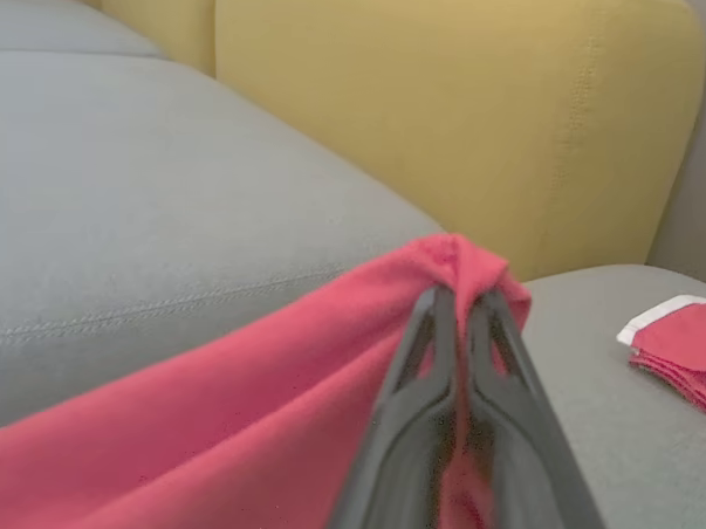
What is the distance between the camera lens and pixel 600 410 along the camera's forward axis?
36.6 cm

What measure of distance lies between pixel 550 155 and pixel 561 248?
128mm

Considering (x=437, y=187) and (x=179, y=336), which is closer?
(x=179, y=336)

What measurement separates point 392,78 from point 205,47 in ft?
2.692

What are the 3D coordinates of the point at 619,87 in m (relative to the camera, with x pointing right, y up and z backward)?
(0.318, 0.214, -0.640)

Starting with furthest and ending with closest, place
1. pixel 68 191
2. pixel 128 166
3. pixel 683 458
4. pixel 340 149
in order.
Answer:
pixel 340 149 > pixel 128 166 > pixel 68 191 > pixel 683 458

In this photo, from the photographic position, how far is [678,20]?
0.665 meters

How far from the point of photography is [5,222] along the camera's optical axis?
1.988ft

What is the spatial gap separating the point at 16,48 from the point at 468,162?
1091mm

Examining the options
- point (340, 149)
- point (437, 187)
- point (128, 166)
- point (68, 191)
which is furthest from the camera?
point (340, 149)

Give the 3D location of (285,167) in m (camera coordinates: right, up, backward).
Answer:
(-0.090, 0.134, -0.821)

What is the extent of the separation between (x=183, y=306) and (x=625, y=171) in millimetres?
557

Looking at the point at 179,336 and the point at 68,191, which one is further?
the point at 68,191

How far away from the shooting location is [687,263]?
831 mm

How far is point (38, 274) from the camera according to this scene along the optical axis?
1.760 ft

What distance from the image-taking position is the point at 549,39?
649 millimetres

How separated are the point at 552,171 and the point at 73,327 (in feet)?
1.727

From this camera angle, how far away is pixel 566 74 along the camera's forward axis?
0.639m

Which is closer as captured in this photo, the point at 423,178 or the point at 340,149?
the point at 423,178

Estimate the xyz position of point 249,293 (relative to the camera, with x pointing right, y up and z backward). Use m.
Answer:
(-0.096, -0.028, -0.582)

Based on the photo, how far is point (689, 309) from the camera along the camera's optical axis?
17.21 inches

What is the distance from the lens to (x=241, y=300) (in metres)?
0.578

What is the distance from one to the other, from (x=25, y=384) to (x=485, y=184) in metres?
0.541
